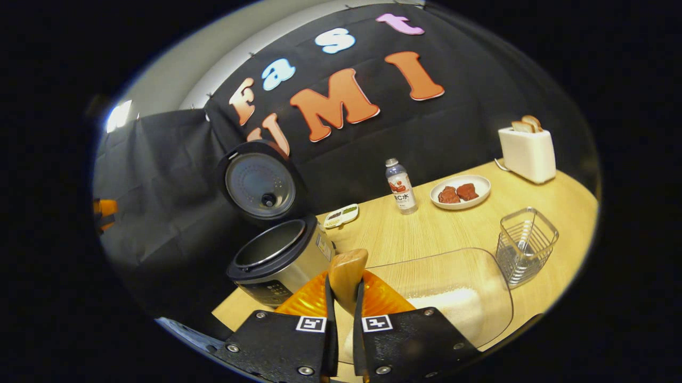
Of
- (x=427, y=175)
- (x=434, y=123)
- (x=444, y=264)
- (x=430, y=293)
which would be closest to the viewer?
(x=430, y=293)

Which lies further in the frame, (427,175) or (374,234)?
(427,175)

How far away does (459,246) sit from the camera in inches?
10.93

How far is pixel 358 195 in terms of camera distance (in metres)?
0.832

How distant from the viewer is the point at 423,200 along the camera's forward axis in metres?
0.549

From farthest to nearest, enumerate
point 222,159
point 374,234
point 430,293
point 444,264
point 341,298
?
1. point 374,234
2. point 222,159
3. point 444,264
4. point 430,293
5. point 341,298

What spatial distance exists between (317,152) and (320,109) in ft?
0.780

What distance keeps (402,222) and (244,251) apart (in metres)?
0.456

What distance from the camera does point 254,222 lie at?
45.6cm

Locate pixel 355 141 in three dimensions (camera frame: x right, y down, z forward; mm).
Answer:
(51, -268, 720)

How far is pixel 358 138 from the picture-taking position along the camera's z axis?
70.9 centimetres

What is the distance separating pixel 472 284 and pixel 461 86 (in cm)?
78.4

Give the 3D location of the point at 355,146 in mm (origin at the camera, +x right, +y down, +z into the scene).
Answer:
(54, -243, 730)

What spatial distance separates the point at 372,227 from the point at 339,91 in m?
0.663

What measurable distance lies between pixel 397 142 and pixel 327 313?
711mm

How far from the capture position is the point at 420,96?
53.5 centimetres

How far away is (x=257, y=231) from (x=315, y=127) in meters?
0.816

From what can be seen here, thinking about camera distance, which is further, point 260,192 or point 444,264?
point 260,192

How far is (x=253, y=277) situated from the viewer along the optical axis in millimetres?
232

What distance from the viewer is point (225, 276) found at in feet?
2.112

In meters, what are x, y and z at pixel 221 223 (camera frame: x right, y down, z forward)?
(-0.707, 0.192, 0.787)

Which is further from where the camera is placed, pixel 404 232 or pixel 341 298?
pixel 404 232

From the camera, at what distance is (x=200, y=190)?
749 millimetres
